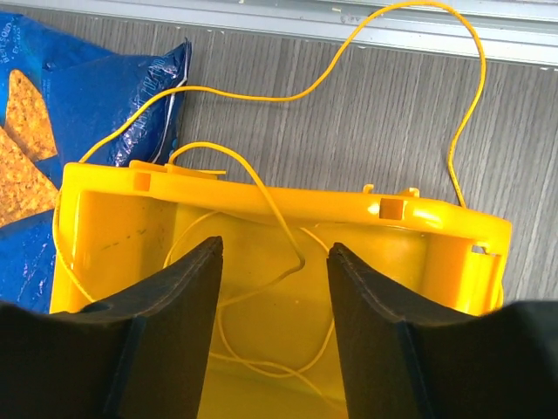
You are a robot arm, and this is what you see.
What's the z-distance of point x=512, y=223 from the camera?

Around 17.0 centimetres.

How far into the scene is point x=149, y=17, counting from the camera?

It's about 20.8 centimetres away.

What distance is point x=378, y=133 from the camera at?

18.2 centimetres or so.

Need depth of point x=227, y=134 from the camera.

The camera is 19.8 centimetres from point x=227, y=134.

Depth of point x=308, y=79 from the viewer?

Roughly 18.9 centimetres from the viewpoint.

